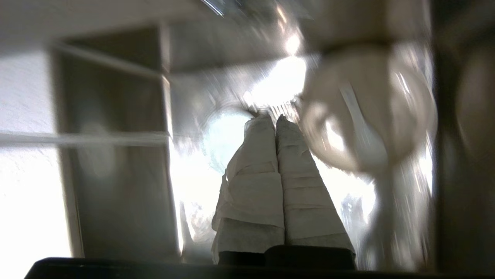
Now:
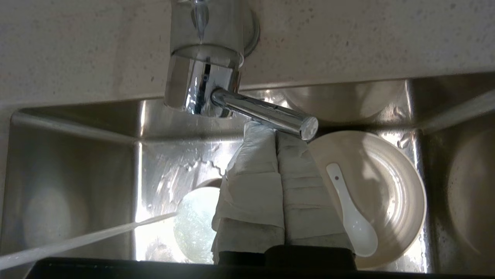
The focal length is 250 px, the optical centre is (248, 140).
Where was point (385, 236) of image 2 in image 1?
[394, 150]
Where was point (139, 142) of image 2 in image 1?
[163, 76]
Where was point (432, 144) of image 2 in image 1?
[447, 57]
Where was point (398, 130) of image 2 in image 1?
[413, 46]
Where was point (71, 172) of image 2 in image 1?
[110, 102]
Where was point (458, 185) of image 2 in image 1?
[468, 94]
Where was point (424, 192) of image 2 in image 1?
[434, 105]
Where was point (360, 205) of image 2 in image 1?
[371, 122]
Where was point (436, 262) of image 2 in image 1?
[440, 171]
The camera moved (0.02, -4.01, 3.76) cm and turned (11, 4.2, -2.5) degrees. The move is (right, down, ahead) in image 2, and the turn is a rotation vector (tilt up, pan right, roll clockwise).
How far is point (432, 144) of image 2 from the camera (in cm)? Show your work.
Match in image 1: (447, 57)
Lens distortion: small
Without the rotation = (447, 57) rotated by (-11, -4.2, 2.5) degrees = (414, 118)
Shift in y = 118 - 144 = -26 px
Pixels from centre = 118 - 140 = -22 px
Depth = (focal length * move down - pixels from centre * move ahead) / shift = (250 * (-4.01) - (-22) * 3.76) / (-26) = (-1002.5 - (-82.72)) / (-26) = -919.78 / (-26) = 35.4 cm
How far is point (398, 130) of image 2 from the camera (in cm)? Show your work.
Match in image 1: (413, 46)
Lens distortion: small
Without the rotation = (413, 46) rotated by (-11, -4.2, 2.5) degrees = (384, 107)
Shift in y = 107 - 130 = -23 px
Pixels from centre = 107 - 140 = -33 px
Depth = (focal length * move down - pixels from centre * move ahead) / shift = (250 * (-4.01) - (-33) * 3.76) / (-23) = (-1002.5 - (-124.08)) / (-23) = -878.42 / (-23) = 38.2 cm
